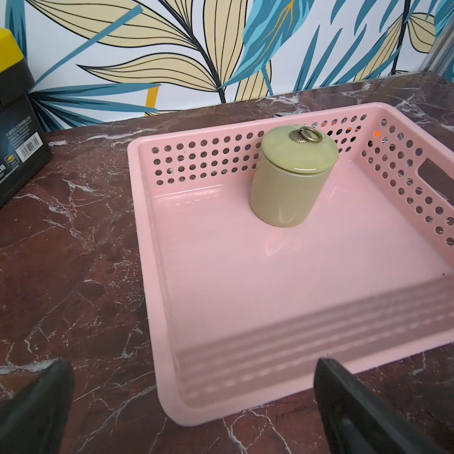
Q: After spinning the image half a turn, is the tea canister on the right-hand side?
A: no
Q: Was the camera aimed too far right to have the tea canister centred?
A: no
Q: For the quickest grab of the pink basket at (396, 275), should the gripper parked at the right or left edge of the picture be used?
A: right
